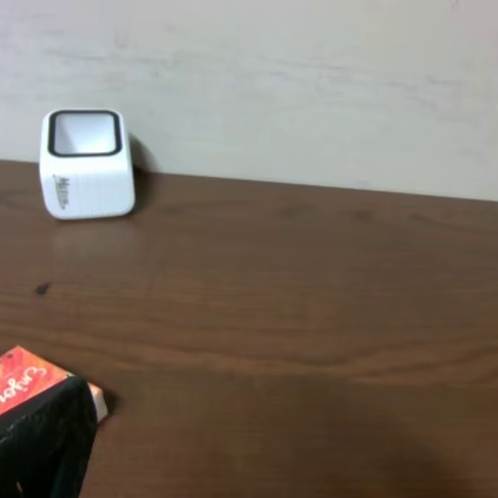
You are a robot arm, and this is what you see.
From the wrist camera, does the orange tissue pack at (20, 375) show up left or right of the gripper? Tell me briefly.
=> From what I can see, left.
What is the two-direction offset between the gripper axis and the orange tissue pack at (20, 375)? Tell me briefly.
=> You'd move 171 millimeters to the left and 107 millimeters down.
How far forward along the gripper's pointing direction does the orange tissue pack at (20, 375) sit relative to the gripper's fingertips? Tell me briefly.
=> Around 134 millimeters to go.
